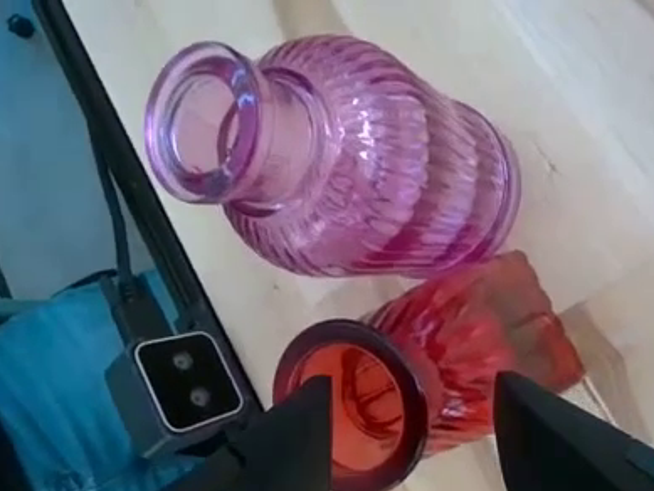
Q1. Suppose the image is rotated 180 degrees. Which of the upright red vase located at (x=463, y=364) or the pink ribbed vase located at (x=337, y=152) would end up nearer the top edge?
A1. the upright red vase

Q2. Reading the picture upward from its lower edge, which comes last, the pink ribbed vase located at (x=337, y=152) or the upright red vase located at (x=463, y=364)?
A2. the pink ribbed vase

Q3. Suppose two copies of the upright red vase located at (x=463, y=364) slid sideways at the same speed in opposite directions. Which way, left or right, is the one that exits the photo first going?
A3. right

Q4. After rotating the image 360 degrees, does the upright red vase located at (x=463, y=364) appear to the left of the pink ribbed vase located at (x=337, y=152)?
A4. no

